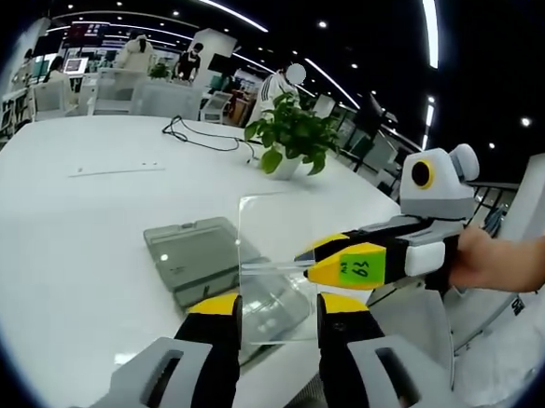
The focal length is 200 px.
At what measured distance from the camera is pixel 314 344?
0.779 ft

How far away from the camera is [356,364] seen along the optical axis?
43mm

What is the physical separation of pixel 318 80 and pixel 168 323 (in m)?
6.129

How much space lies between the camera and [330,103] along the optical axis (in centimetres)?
505.8

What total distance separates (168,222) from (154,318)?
19.2 centimetres

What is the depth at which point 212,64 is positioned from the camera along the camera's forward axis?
9.318 feet

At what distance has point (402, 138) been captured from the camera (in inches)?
178.44

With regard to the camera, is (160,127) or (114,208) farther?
(160,127)

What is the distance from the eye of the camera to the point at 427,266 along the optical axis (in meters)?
0.094

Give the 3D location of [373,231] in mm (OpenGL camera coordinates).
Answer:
(93, -25, -163)

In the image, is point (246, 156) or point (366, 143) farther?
point (366, 143)

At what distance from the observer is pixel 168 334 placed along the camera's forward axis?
0.174 m

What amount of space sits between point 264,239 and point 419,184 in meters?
0.146

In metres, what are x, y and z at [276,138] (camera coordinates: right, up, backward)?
(0.014, 0.226, -0.649)

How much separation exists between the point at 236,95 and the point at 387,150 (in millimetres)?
4354

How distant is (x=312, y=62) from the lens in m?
4.168

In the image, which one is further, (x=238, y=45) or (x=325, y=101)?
(x=325, y=101)
